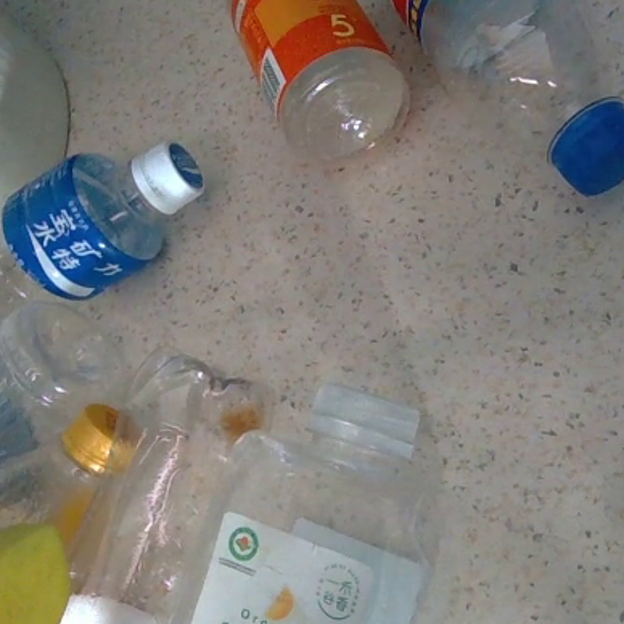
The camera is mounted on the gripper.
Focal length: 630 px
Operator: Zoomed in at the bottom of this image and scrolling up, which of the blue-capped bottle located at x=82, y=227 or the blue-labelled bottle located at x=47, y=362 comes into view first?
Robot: the blue-labelled bottle
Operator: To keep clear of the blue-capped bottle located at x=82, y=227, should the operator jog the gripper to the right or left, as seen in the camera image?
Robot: right
